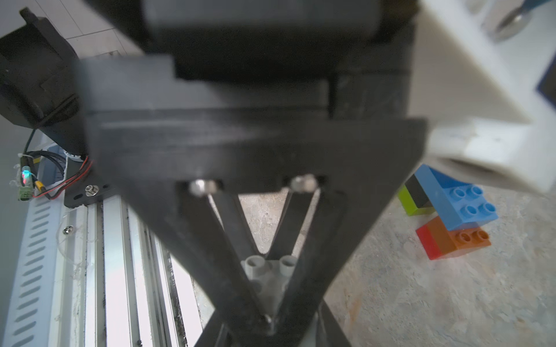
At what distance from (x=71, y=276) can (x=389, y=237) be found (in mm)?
355

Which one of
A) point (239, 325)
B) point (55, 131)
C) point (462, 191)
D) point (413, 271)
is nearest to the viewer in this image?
point (239, 325)

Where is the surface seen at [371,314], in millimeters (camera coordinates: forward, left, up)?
(186, -97, -118)

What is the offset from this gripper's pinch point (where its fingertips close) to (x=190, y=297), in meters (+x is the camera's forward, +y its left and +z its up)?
(0.105, 0.082, -0.059)

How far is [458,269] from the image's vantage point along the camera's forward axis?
0.664ft

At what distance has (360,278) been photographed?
0.664ft

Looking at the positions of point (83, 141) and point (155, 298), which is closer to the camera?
point (155, 298)

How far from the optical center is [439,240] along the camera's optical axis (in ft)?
0.648

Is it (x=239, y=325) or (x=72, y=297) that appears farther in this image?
(x=72, y=297)

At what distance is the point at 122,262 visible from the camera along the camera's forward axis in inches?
8.56

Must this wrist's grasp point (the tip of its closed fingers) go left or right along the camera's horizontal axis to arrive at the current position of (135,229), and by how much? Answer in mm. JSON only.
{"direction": "left", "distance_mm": 164}

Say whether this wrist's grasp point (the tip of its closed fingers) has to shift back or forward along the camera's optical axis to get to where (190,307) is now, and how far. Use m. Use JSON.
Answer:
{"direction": "forward", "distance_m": 0.101}

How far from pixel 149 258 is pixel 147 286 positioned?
0.029 metres

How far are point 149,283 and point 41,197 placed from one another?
209mm

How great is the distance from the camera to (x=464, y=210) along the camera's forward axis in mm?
172

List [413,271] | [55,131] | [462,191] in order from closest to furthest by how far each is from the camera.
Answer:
[462,191]
[413,271]
[55,131]

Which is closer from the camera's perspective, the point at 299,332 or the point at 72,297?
the point at 299,332

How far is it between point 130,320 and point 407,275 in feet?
0.918

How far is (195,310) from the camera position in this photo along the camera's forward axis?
0.194 m

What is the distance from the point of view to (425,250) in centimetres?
21.3

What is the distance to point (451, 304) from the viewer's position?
187 mm

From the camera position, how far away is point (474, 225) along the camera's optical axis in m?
0.178

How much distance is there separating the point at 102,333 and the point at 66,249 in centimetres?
10.9

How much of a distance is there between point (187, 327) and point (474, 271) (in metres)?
0.294

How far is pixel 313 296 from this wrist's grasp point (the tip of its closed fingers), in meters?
0.047

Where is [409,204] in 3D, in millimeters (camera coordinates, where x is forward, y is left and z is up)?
(233, -167, -25)

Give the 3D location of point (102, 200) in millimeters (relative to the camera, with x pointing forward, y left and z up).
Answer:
(260, 222, -22)
